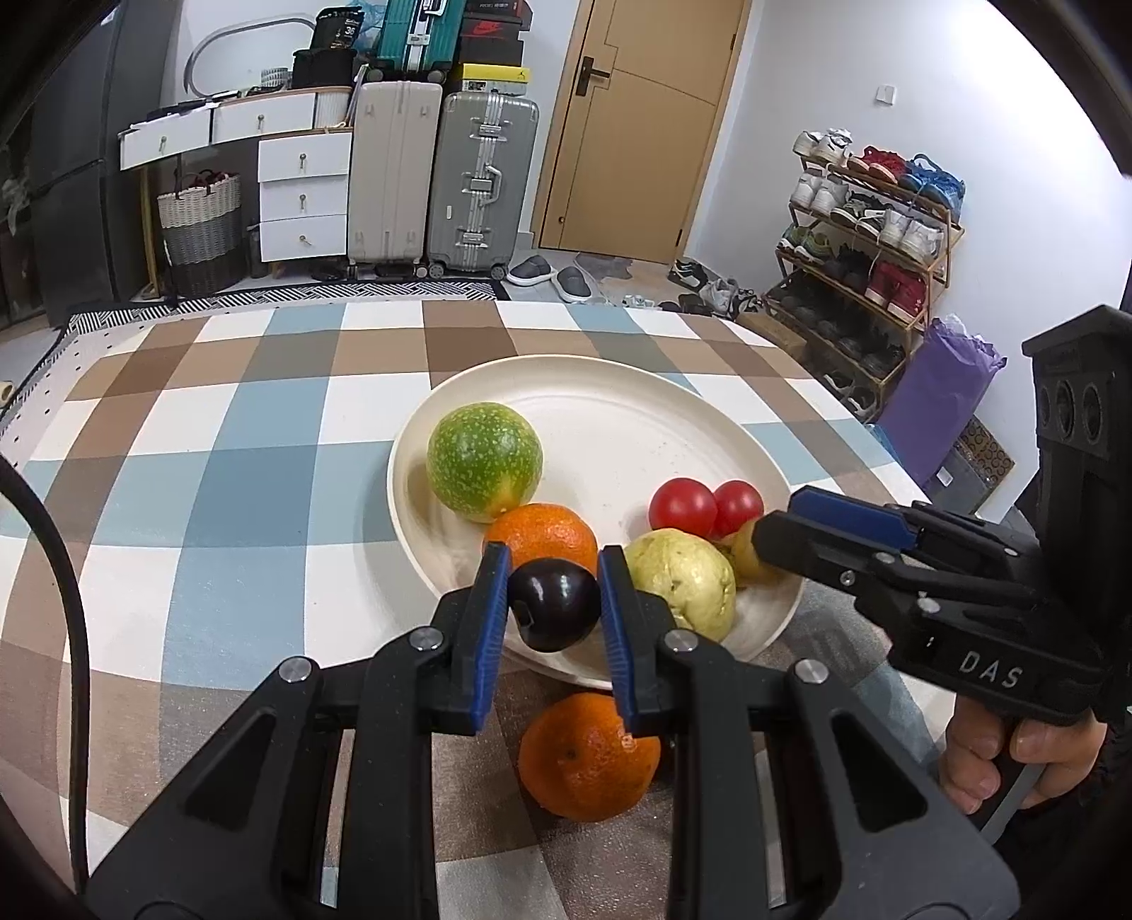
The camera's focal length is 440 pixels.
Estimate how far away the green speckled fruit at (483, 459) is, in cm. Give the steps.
Actual size ≈ 5.2 cm
Opposite edges: (432, 487), (535, 432)
Size in the image = √((535 - 432)² + (487 - 432)²) = 117 px
Depth = focal length × actual size / size in the image = 440 × 5.2 / 117 = 19.6 cm
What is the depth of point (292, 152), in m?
1.180
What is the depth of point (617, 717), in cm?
11.9
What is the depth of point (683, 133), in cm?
194.9
